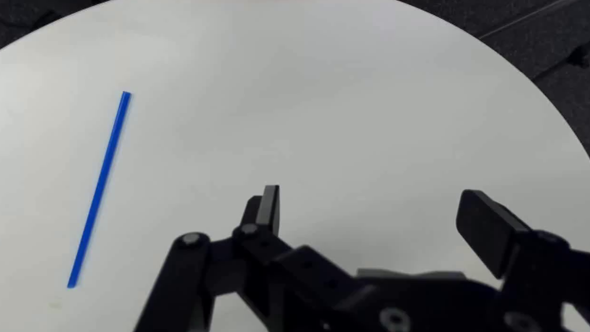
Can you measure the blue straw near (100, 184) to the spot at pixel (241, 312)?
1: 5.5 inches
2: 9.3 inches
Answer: 2: 9.3 inches
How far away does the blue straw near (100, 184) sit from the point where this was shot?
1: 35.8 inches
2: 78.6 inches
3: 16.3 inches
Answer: 3: 16.3 inches
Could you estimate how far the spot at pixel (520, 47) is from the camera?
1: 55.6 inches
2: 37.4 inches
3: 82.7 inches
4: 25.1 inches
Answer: 1: 55.6 inches
